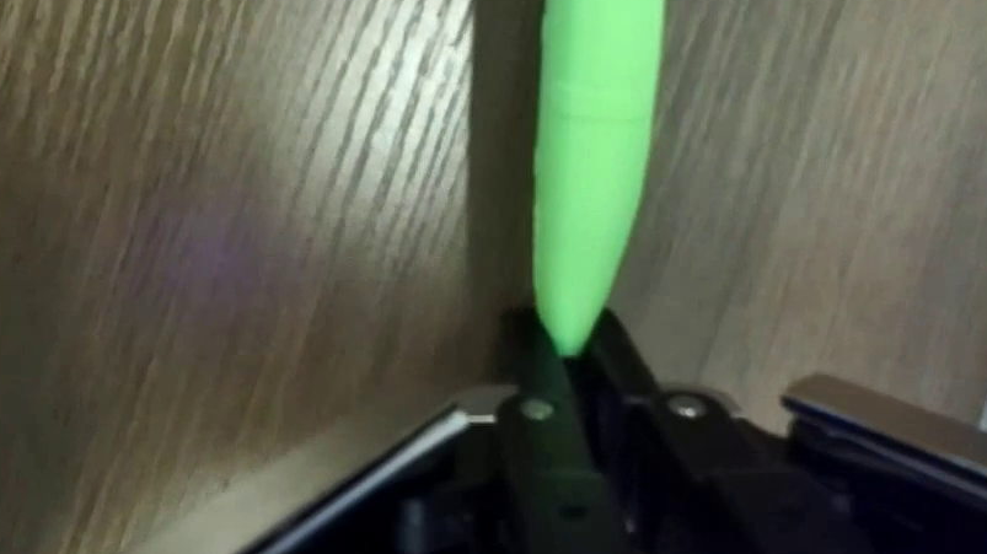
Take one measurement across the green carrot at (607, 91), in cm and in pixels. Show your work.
Real span ~ 1.9 cm
Edges: (540, 87), (655, 95)
Apparent span = sqrt((655 - 540)**2 + (95 - 87)**2) = 115 px
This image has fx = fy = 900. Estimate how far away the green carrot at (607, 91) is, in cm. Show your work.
Distance = focal length * real span / apparent span = 900 * 1.9 / 115 = 14.9 cm
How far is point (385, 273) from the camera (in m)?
0.17
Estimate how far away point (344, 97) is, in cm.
16.2
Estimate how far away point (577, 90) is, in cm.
14.7
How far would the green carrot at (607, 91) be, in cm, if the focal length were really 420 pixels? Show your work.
Distance = focal length * real span / apparent span = 420 * 1.9 / 115 = 6.9 cm
